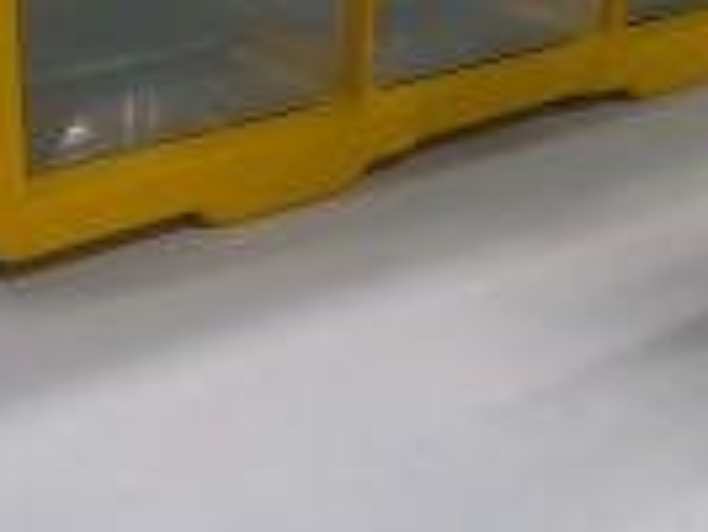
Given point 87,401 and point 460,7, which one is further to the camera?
point 460,7

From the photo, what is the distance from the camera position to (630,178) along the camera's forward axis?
0.39 metres

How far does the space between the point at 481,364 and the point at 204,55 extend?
118 millimetres

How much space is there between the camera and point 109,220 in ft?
1.01

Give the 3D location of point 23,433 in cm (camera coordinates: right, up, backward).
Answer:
(-7.3, -3.7, -24.8)

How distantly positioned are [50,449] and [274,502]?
0.05 meters

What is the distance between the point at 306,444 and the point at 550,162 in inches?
6.84

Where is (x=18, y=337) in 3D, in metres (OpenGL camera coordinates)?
(-0.084, -0.018, -0.280)

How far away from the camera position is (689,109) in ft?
1.46

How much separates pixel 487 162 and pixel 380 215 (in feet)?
0.18

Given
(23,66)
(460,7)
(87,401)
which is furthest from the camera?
(460,7)

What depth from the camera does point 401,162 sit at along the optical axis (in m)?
0.39

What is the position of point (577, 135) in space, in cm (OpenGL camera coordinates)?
(7.4, 4.5, -41.8)

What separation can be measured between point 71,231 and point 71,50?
4.8 centimetres

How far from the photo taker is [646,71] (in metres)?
0.45

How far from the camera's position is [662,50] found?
0.45 metres

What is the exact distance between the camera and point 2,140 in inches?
10.85

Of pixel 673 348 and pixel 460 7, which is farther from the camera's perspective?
pixel 460 7

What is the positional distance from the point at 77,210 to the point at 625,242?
15.7cm

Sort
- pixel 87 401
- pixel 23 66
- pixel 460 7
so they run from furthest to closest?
1. pixel 460 7
2. pixel 23 66
3. pixel 87 401

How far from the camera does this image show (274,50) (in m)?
0.34

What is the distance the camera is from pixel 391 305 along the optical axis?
1.014 ft
